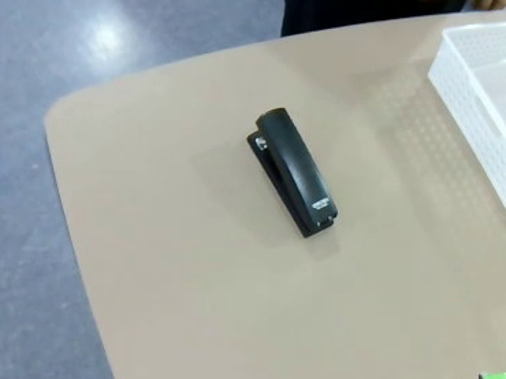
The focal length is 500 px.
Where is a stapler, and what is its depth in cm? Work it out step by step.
Position in the image: (296, 173)
Edge pixels: (261, 116), (326, 228)
Span in the image = sqrt((326 - 261)^2 + (228 - 116)^2) = 129 px
Actual span: about 11.9 cm
Depth = focal length * actual span / span in the image = 500 * 11.9 / 129 = 46.1 cm
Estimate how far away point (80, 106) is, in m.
0.47
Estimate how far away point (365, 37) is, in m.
0.56
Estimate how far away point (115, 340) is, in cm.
40.9
